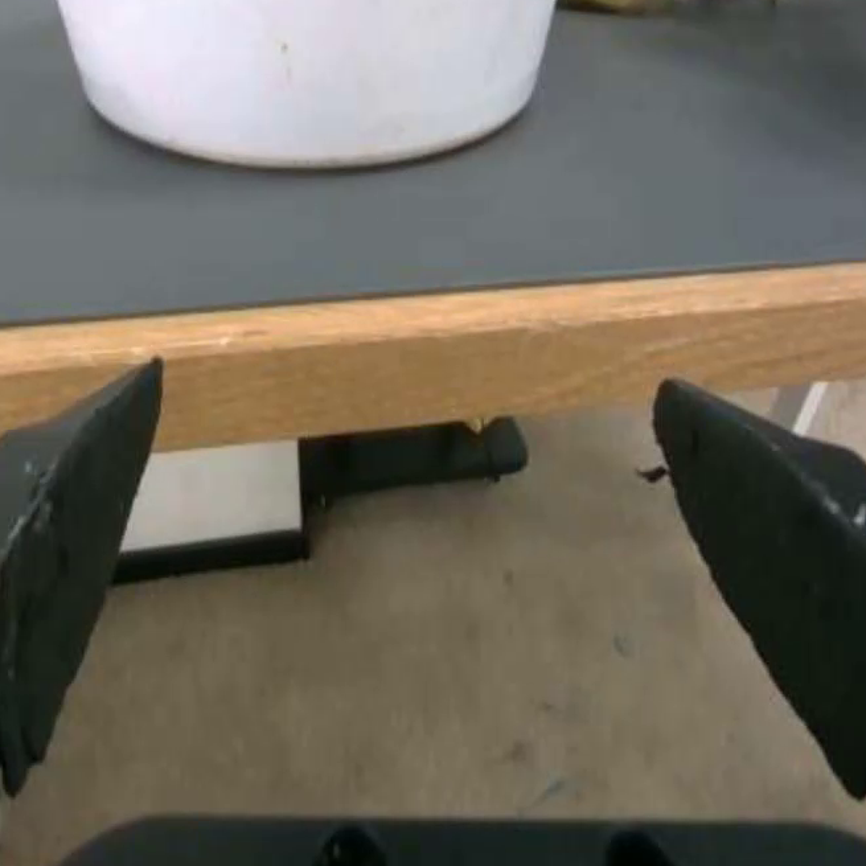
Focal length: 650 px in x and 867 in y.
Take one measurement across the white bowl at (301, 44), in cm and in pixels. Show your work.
True span ≈ 16.7 cm
Opposite edges: (70, 44), (544, 44)
Span in pixels = 544 - 70 = 474 px
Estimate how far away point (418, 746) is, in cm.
88.6
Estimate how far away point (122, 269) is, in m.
0.169
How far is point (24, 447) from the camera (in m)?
0.095
